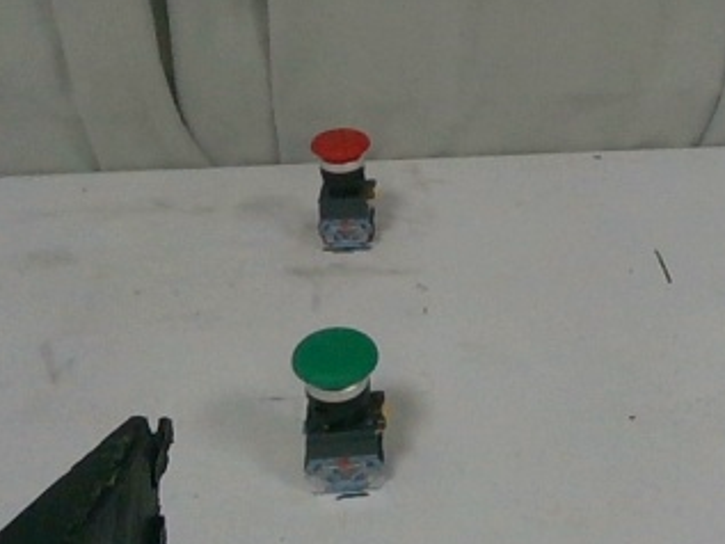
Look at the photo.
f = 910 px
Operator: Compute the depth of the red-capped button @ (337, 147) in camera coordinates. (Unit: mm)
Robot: It's roughly 584mm from the lens.
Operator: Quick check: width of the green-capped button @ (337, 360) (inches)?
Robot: Something like 1.4in.
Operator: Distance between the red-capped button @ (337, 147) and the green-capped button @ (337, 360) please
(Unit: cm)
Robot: Roughly 21.3cm in a straight line.
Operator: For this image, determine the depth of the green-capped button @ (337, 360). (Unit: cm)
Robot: Close to 40.2cm.
